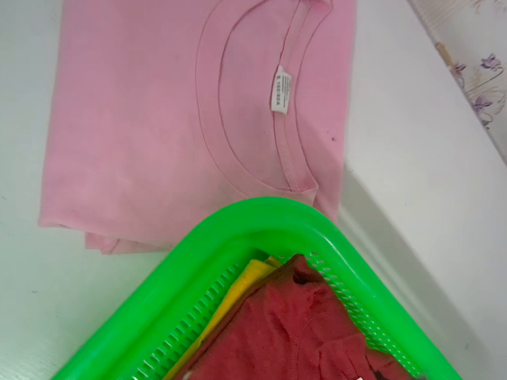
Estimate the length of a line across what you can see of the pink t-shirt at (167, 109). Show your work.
Physical size ≈ 23.4 cm
Edges: (51, 109), (346, 109)
Size in pixels = 346 - 51 = 295 px
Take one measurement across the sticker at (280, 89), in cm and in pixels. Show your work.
Physical size ≈ 3.5 cm
Edges: (277, 112), (284, 71)
Size in pixels = √((284 - 277)² + (112 - 71)²) = 42 px
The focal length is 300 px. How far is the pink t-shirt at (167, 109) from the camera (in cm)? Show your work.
Distance from the camera = focal length × physical size / size in pixels = 300 × 23.4 / 295 = 23.8 cm
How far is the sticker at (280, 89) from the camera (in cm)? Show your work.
Distance from the camera = focal length × physical size / size in pixels = 300 × 3.5 / 42 = 25.0 cm
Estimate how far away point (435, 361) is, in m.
0.222
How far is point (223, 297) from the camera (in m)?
0.216
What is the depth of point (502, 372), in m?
0.402
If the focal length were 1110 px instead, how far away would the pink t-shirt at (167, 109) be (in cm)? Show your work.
Distance from the camera = focal length × physical size / size in pixels = 1110 × 23.4 / 295 = 88.0 cm
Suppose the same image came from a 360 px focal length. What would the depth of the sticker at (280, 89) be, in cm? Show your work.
Distance from the camera = focal length × physical size / size in pixels = 360 × 3.5 / 42 = 30.0 cm
